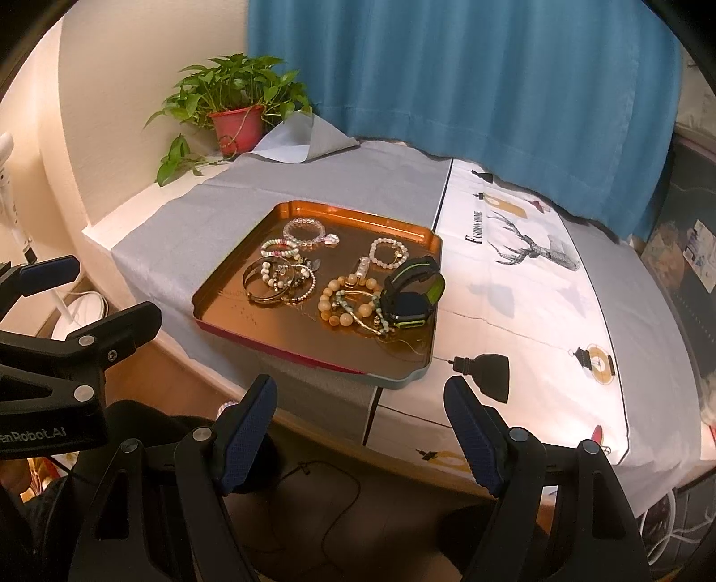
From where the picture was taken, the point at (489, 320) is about 292 millimetres away.
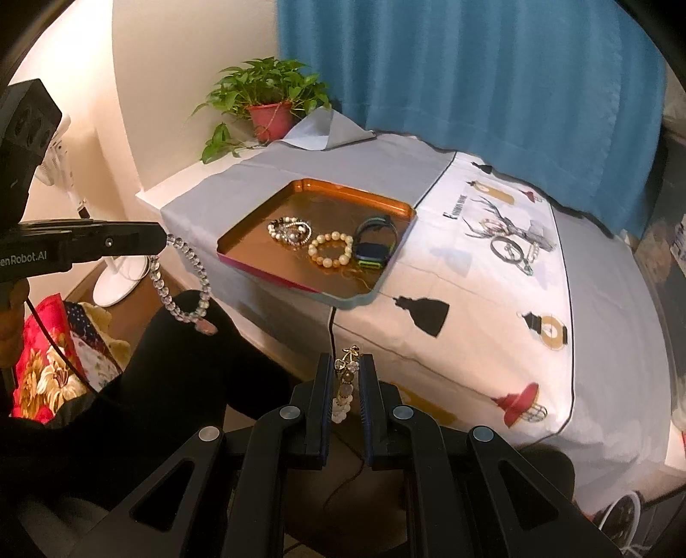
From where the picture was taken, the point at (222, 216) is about 450 millimetres away.
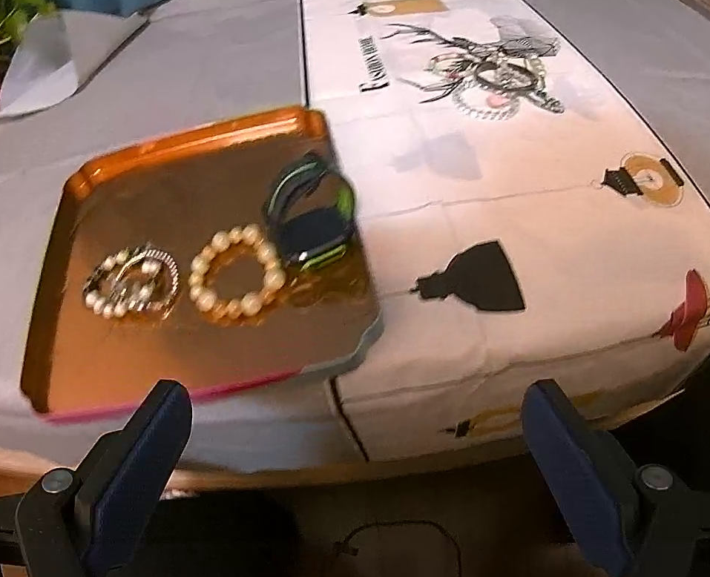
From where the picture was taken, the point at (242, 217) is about 333 millimetres away.
